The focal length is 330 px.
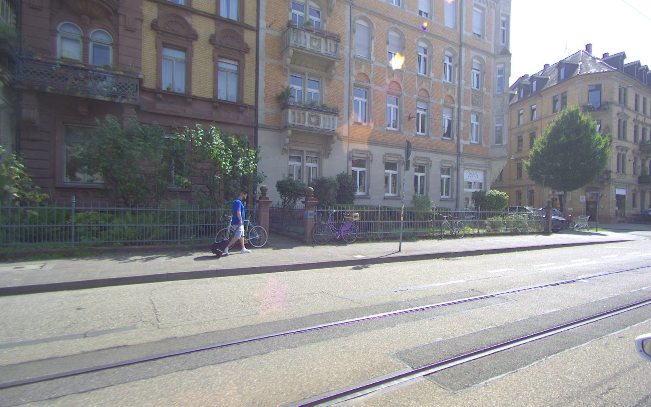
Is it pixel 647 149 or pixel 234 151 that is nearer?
pixel 234 151

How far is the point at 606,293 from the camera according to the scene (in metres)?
5.92

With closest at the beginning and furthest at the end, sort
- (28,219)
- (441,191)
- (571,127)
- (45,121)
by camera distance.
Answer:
(28,219), (45,121), (441,191), (571,127)

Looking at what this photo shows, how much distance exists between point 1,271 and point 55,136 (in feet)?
27.0

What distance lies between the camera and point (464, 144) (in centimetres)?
2417

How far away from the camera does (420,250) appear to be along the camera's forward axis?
10.7 metres

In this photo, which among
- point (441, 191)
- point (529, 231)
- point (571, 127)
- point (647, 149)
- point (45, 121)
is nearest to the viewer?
point (45, 121)

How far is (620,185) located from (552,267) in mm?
40030

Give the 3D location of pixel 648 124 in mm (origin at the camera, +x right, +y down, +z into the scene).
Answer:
(39732, -9697, 41371)

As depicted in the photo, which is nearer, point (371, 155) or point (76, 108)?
point (76, 108)

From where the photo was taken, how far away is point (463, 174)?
80.5 ft

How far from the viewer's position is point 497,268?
26.9 feet

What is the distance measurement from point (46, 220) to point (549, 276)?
509 inches

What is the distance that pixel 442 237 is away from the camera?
14.0 m

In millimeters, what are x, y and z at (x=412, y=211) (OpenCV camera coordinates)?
(3807, 218, 15131)

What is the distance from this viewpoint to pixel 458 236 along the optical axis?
1422 cm

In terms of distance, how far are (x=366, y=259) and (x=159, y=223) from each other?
5854 mm

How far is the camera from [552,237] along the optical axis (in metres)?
15.5

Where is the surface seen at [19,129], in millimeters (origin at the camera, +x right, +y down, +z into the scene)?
(-11204, -2663, 12128)

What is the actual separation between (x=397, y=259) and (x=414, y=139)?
13.8m

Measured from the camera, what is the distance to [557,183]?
25630 millimetres

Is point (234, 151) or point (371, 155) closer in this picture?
point (234, 151)

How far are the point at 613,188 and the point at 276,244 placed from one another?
42.0 m
